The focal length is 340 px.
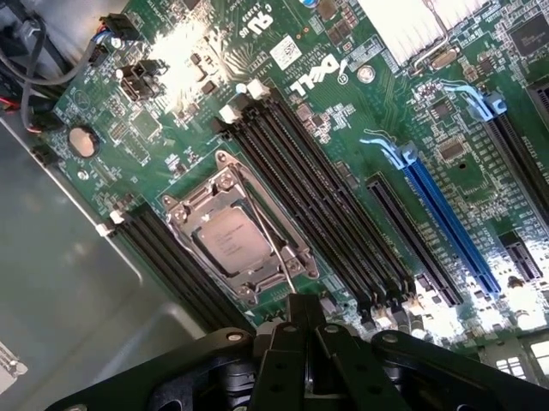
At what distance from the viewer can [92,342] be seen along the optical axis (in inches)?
8.42

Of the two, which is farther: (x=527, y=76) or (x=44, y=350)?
(x=44, y=350)

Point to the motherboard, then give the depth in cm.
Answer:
(360, 104), 16.9 cm

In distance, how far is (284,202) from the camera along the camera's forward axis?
0.20 m

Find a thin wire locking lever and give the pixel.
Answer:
[275,249]

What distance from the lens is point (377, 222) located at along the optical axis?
0.19 m

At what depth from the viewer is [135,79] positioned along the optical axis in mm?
192

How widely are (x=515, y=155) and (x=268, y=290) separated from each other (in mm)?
164

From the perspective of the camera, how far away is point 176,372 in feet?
0.28

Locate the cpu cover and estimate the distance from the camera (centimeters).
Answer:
(184,206), 22.3 centimeters

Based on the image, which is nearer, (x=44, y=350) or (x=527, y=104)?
(x=527, y=104)

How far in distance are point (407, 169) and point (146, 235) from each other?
0.18 metres

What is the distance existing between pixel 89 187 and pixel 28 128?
0.182 feet

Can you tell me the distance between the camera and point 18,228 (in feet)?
0.69

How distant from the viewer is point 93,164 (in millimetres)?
238

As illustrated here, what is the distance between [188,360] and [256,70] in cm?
14.4

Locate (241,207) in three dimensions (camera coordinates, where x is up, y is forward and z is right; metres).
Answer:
(0.001, 0.208, -0.020)

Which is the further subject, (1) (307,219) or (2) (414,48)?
(1) (307,219)

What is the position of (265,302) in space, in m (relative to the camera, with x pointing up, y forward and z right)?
(-0.068, 0.245, -0.006)

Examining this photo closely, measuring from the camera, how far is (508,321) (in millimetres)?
196
